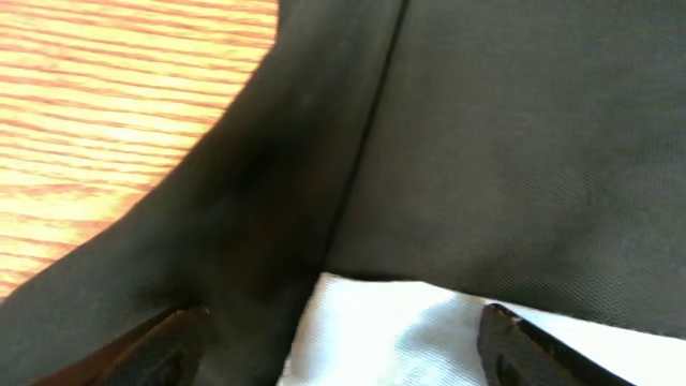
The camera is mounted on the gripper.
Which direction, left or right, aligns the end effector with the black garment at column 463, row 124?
right
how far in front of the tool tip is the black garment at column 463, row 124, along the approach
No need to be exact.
roughly 4 cm
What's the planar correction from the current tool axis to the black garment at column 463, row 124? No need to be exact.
4 cm to the right, then 4 cm up
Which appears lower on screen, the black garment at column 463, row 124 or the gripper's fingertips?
the gripper's fingertips
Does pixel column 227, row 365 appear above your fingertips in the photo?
no
